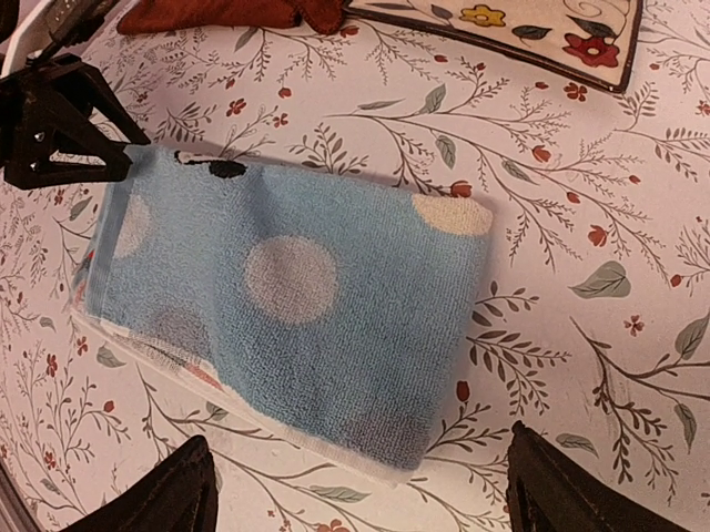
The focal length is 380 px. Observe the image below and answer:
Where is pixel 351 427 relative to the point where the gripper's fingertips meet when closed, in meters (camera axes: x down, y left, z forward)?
(0.016, 0.004, 0.055)

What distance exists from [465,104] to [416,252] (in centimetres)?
10.8

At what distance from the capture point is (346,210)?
180mm

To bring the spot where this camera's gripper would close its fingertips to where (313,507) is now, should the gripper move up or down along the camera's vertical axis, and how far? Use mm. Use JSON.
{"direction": "down", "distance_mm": 66}

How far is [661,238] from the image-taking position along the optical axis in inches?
6.20

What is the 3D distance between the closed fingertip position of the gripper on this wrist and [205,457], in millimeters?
43

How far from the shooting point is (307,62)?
25.1 cm

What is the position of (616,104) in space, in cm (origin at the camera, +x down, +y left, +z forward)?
(-10.1, -16.5, 18.7)

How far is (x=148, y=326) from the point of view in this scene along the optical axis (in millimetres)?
192

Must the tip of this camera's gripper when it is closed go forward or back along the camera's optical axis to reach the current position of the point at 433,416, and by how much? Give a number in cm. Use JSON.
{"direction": "forward", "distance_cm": 5.4}

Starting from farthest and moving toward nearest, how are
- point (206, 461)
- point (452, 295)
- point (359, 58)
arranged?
1. point (359, 58)
2. point (452, 295)
3. point (206, 461)

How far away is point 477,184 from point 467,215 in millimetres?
37

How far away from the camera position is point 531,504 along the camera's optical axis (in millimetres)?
77

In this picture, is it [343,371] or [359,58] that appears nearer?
[343,371]

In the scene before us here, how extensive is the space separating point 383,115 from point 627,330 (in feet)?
0.598

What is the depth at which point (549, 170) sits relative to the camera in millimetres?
184

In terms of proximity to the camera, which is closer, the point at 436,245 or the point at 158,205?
the point at 436,245

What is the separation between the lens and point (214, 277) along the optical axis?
180 mm

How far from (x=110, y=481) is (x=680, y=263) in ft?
1.200

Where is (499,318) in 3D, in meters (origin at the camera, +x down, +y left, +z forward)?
(0.026, -0.067, 0.168)

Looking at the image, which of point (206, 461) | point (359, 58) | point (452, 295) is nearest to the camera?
point (206, 461)

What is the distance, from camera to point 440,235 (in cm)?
16.4

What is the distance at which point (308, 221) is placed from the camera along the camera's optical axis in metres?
0.182

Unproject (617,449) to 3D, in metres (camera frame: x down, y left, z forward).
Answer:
(0.087, -0.122, 0.134)

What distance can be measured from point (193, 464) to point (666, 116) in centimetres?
30.0

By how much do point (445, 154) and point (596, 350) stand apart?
13.0 centimetres

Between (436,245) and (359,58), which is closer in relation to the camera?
(436,245)
